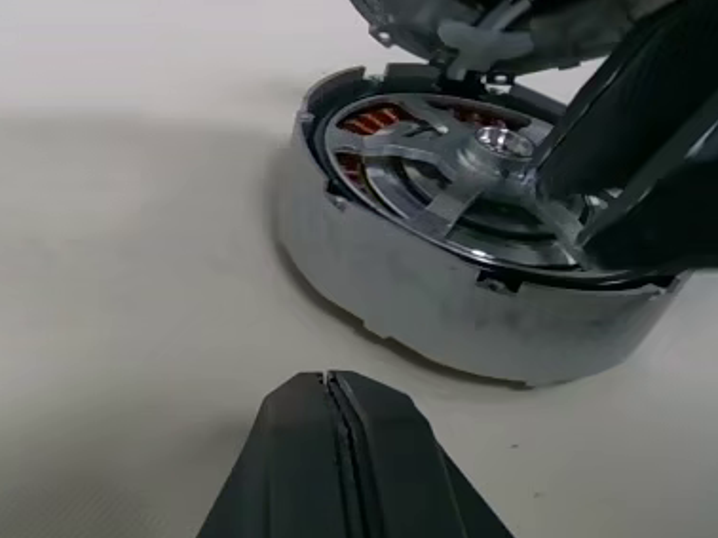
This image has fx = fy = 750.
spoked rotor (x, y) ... <464, 179>
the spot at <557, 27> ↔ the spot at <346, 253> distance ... 6.2 cm
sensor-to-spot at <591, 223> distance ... 10.6 cm
